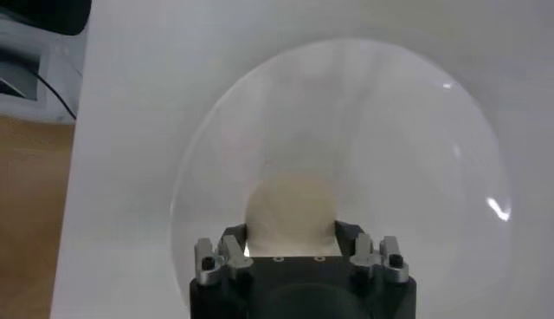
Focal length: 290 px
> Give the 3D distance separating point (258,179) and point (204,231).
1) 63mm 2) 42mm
1) 63mm
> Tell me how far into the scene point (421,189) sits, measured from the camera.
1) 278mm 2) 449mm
1) 278mm
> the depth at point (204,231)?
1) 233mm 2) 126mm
1) 233mm
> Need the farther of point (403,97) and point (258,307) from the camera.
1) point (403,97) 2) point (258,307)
1) point (403,97)
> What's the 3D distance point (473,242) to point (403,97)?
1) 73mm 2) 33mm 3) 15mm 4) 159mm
4) 159mm
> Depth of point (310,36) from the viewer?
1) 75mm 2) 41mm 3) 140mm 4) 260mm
4) 260mm
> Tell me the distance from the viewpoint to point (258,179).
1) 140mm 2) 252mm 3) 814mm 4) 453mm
2) 252mm
